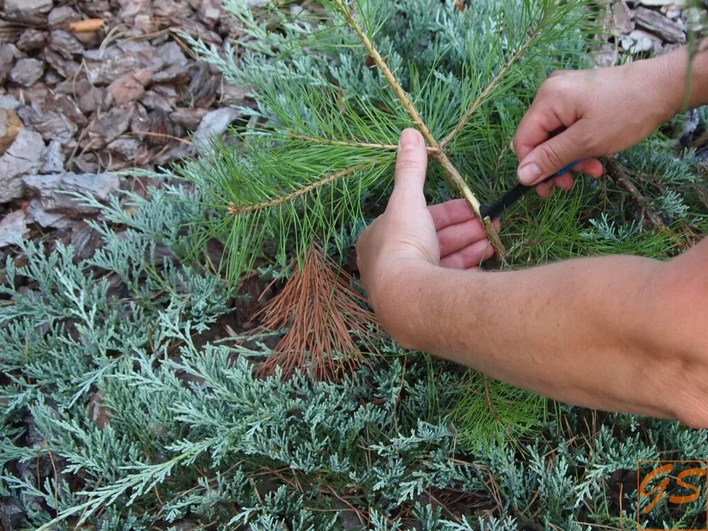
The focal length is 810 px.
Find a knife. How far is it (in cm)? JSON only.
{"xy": [516, 196], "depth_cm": 67.1}
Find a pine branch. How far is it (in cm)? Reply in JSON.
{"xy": [357, 144], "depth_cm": 64.8}
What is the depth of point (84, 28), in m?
0.922
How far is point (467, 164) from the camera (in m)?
0.739
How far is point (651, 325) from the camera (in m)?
0.456
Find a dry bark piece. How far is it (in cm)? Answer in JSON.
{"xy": [49, 124], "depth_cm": 89.9}
